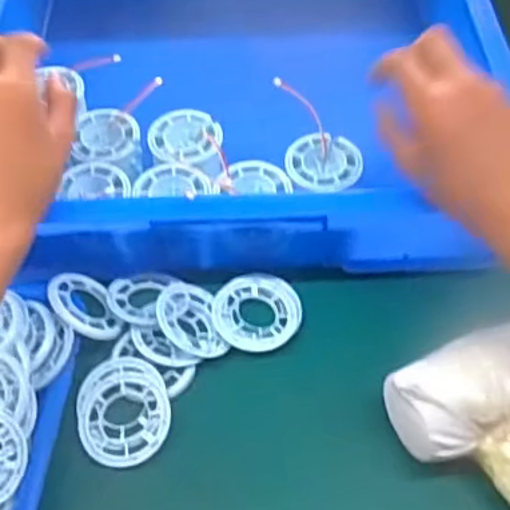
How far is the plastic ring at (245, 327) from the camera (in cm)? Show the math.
Edge pixels: (210, 314), (303, 314)
True span ≈ 6.4 cm
Span in the image = 303 - 210 = 93 px
Focal length ≈ 750 px
Distance = focal length × true span / span in the image = 750 × 6.4 / 93 = 51.6 cm
